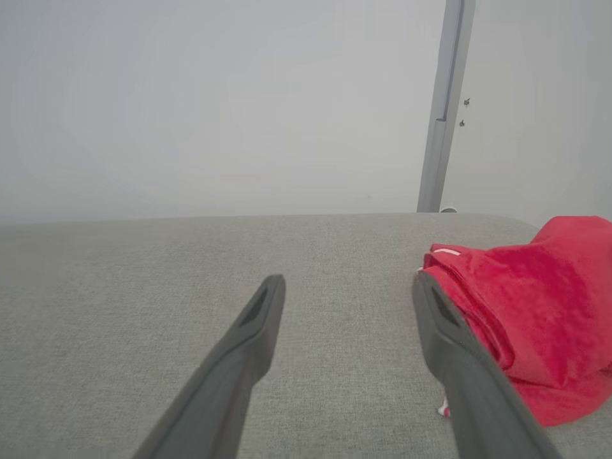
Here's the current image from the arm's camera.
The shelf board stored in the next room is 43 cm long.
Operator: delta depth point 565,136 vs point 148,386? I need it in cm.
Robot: Around 38.9 cm, I think.
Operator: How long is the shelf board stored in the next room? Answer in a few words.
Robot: 43 cm
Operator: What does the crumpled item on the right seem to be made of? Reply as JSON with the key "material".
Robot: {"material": "soft fabric"}
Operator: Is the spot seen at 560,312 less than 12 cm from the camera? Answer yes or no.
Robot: no
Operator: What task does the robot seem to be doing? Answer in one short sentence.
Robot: It seems to be getting ready to pick up or handle a piece of cloth.
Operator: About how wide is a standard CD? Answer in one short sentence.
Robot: A standard CD is about 12 centimetres across.
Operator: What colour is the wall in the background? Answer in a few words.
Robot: White or pale grey
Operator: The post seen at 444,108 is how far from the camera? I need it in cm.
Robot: It's roughly 59.7 cm from the lens.
